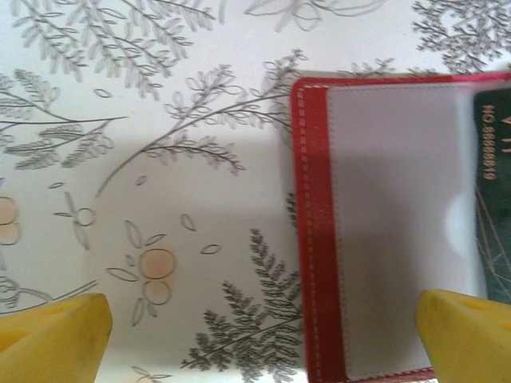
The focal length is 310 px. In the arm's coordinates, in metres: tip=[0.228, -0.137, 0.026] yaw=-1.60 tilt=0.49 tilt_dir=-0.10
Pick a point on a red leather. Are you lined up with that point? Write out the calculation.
Red leather: pixel (316, 230)
Going straight down, the gripper lands at: (262, 291)
Gap right in the picture: about 0.018 m
Gap up in the picture: about 0.021 m
Picture right, in the arm's axes = (cos(yaw), sin(yaw)) = (cos(-1.60), sin(-1.60)) = (-0.029, -1.000)
Picture up, in the arm's axes = (-sin(yaw), cos(yaw)) = (1.000, -0.029)
Move = gap right * picture right + gap up * picture up = 0.018 * (-0.029, -1.000) + 0.021 * (1.000, -0.029) = (0.020, -0.019) m
Target = tip + move = (0.228, -0.137) + (0.020, -0.019) = (0.248, -0.156) m
Length of the move = sqrt(0.020^2 + (-0.019)^2) = 0.028 m
Lined up (within 0.02 m)? 0.028 >= 0.02, so no
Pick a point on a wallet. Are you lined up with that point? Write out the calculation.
Wallet: pixel (386, 147)
Going straight down, the gripper lands at: (262, 291)
Gap right in the picture: about 0.044 m
Gap up in the picture: about 0.049 m
Picture right, in the arm's axes = (cos(yaw), sin(yaw)) = (cos(-1.60), sin(-1.60)) = (-0.029, -1.000)
Picture up, in the arm's axes = (-sin(yaw), cos(yaw)) = (1.000, -0.029)
Move = gap right * picture right + gap up * picture up = 0.044 * (-0.029, -1.000) + 0.049 * (1.000, -0.029) = (0.048, -0.045) m
Target = tip + move = (0.228, -0.137) + (0.048, -0.045) = (0.276, -0.182) m
Length of the move = sqrt(0.048^2 + (-0.045)^2) = 0.066 m
Lined up (within 0.02 m)? 0.066 >= 0.02, so no
